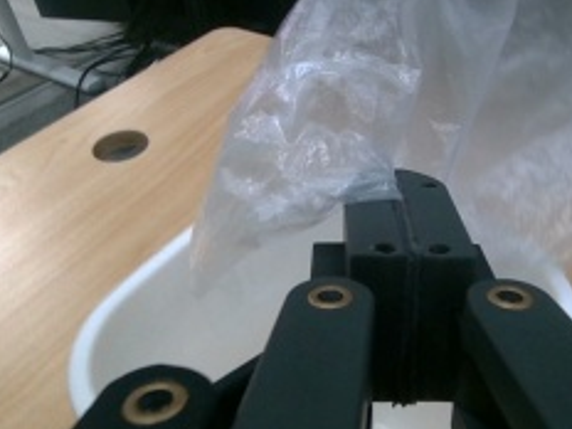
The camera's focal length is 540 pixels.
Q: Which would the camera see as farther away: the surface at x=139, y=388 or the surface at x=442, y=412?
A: I'd go with the surface at x=442, y=412.
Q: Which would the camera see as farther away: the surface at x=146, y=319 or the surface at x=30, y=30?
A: I'd go with the surface at x=30, y=30.
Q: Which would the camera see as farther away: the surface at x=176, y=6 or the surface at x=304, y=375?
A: I'd go with the surface at x=176, y=6.
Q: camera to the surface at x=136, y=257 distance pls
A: About 15.9 inches from the camera.
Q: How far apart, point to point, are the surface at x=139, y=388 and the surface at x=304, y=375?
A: Around 0.7 inches.
